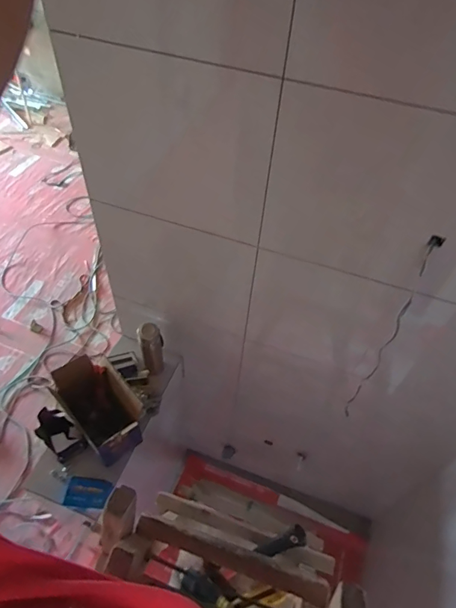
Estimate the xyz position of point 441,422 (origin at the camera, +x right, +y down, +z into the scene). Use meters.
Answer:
(0.814, 0.451, 1.571)

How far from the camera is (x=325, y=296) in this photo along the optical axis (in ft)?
6.106

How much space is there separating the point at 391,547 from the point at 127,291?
4.724ft

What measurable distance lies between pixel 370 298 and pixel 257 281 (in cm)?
50.4

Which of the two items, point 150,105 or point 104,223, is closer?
point 150,105

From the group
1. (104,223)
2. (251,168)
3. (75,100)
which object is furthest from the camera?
(251,168)

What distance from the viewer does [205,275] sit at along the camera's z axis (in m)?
1.629

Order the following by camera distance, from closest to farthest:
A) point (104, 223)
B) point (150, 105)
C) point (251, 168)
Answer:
point (150, 105) → point (104, 223) → point (251, 168)

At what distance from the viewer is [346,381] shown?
190.0 centimetres

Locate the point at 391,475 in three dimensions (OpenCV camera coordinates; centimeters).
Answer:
(69.4, 72.5, 174.3)

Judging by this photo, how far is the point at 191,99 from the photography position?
1226 mm

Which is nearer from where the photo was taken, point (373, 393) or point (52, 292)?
point (373, 393)

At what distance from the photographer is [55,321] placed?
2.627 metres

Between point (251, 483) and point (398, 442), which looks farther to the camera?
point (251, 483)

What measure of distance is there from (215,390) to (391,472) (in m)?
0.848

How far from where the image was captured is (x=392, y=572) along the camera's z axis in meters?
1.583

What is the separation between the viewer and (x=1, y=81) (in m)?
0.229

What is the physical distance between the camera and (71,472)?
1.244 metres

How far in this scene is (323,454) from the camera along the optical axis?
195.2 centimetres

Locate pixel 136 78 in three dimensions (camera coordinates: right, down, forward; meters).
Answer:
(-0.228, -0.563, 1.029)

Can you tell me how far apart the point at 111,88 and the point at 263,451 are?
1.656 m

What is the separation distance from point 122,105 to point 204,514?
1.009 m

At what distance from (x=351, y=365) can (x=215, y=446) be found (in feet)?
2.494
